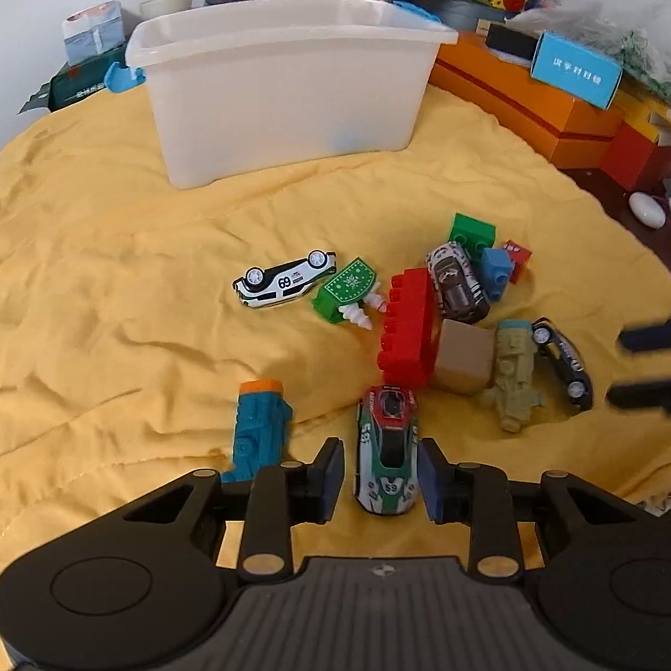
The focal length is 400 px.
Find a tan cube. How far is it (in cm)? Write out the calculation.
Location: (463, 355)
Endpoints: (458, 393), (471, 325)
Apparent size = √((471 − 458)² + (393 − 325)²) = 69 px
Real size ≈ 3.7 cm
Distance from the camera = focal length × real size / apparent size = 400 × 3.7 / 69 = 21.4 cm
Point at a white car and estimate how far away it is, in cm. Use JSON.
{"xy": [285, 283], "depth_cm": 22.2}
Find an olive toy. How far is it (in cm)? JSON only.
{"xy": [513, 374], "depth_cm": 20.7}
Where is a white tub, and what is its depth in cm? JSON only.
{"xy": [285, 87], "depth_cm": 25.2}
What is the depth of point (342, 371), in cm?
21.7
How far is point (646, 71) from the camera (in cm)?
31.9
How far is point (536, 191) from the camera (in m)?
0.350
